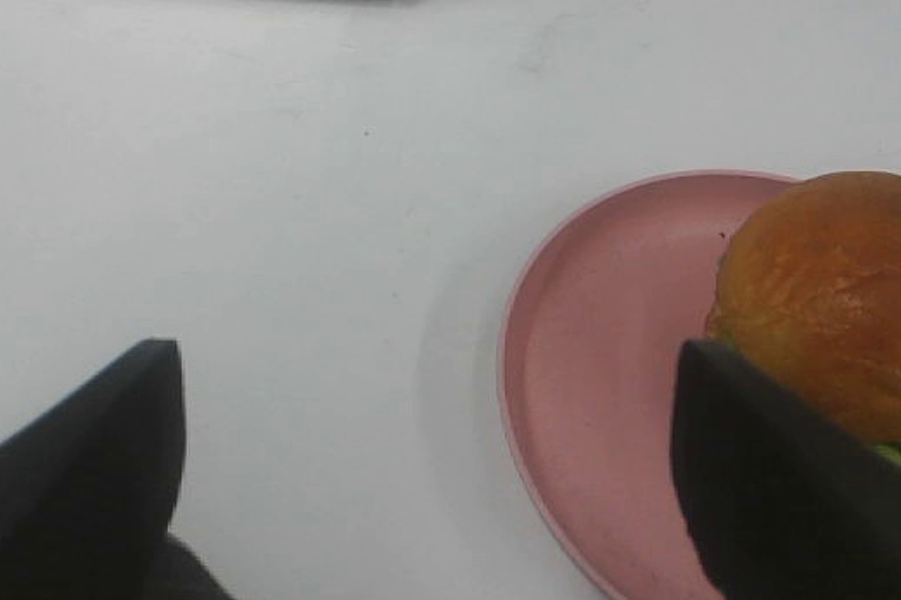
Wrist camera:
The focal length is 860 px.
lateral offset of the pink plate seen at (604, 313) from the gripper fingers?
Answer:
8.3cm to the right
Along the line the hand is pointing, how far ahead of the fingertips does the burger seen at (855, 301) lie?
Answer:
approx. 14.9cm
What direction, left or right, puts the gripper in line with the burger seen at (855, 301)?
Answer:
right
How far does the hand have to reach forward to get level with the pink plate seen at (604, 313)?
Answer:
approx. 23.9cm
